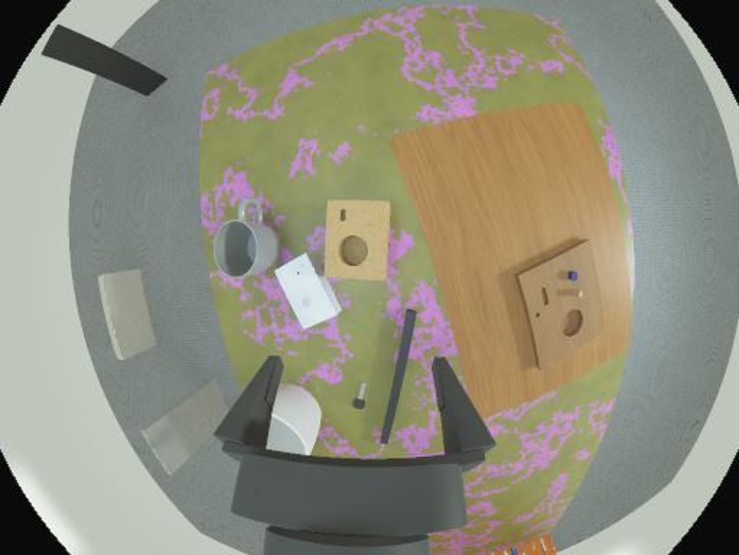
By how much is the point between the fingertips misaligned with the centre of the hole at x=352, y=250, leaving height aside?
0.065 m.

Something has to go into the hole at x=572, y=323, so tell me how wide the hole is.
0.044 m.

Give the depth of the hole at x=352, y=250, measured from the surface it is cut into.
0.026 m.

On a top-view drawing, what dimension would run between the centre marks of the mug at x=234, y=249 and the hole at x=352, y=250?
0.147 m.

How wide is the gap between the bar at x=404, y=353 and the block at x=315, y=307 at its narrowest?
0.089 m.

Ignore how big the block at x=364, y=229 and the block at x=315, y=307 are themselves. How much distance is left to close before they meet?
0.014 m.

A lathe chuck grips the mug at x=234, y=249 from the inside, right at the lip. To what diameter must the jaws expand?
0.070 m.

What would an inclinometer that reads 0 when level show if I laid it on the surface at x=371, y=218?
0 deg.

